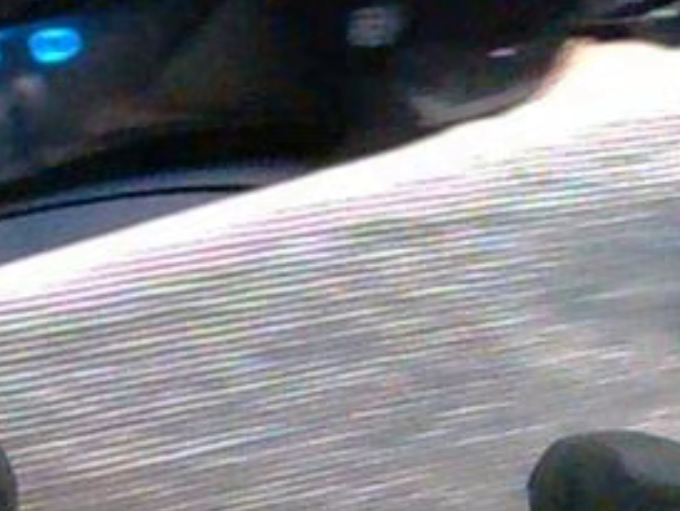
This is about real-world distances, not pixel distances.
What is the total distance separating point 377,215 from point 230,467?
0.05 m

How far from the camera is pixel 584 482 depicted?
98 millimetres

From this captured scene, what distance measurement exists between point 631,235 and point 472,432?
0.151 feet

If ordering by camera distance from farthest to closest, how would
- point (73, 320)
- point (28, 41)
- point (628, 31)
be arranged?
point (28, 41)
point (628, 31)
point (73, 320)

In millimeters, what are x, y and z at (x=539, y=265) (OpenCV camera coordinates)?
(35, 3, 187)

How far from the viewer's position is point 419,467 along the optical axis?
18.2 cm

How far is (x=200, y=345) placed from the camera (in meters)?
0.16

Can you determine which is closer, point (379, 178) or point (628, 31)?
point (379, 178)

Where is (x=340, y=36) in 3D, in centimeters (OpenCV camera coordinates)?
(-0.2, -9.2, 44.9)

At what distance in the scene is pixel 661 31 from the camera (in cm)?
25.0

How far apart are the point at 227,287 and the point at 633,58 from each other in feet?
0.41

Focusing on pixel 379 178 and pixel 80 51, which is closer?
pixel 379 178

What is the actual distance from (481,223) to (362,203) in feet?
0.08

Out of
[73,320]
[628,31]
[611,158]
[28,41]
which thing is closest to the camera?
[73,320]

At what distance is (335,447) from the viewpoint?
0.570ft

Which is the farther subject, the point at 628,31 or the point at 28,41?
the point at 28,41

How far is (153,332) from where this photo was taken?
0.515 feet

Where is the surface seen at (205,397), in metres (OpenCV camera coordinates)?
(-0.022, 0.023, 0.163)

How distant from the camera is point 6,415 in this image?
0.488ft

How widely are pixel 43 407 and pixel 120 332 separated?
1.7 cm

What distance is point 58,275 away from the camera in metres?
0.15

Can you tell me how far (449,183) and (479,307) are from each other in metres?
0.02

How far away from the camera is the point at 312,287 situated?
167mm
